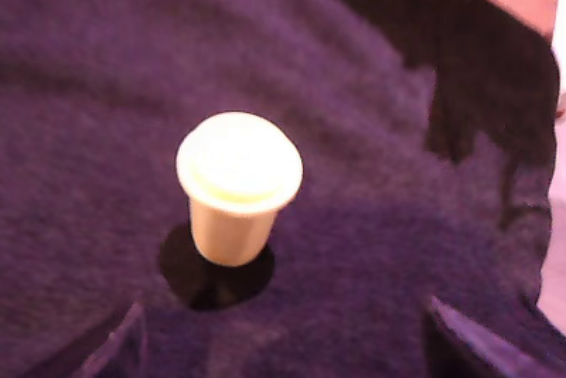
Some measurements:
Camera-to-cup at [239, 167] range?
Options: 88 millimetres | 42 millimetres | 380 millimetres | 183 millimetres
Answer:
183 millimetres
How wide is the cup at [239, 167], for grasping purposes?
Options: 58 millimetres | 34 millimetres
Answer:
34 millimetres
